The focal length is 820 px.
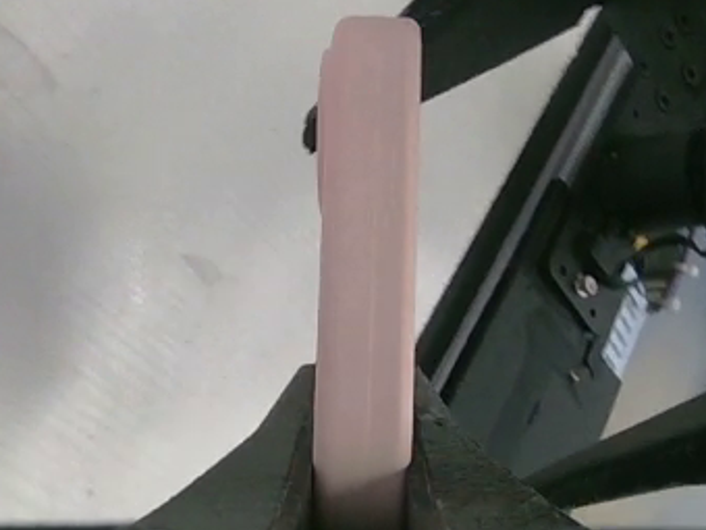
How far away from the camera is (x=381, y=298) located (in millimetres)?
102

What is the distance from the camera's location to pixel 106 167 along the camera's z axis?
1.008 feet

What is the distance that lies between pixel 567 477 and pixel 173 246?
0.202 m

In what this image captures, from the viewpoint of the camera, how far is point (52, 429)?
289 mm

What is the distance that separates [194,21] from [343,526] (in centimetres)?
27.8

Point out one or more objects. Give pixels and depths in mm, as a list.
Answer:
- phone (370,256): 103 mm

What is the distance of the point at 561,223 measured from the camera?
0.490 metres

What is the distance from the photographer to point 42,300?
0.949ft

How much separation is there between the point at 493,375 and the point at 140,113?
237mm

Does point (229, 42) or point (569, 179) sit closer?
point (229, 42)

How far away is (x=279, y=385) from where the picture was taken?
1.165ft

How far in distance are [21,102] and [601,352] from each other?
0.371m

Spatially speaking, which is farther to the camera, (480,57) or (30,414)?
(30,414)

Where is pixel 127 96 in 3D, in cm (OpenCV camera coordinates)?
(-8.6, -6.4, 31.5)

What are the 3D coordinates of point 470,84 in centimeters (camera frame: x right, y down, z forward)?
(6.5, -9.9, 45.0)

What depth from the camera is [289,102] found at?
0.366 m

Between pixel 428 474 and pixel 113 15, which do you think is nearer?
pixel 428 474

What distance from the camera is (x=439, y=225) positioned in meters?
0.428
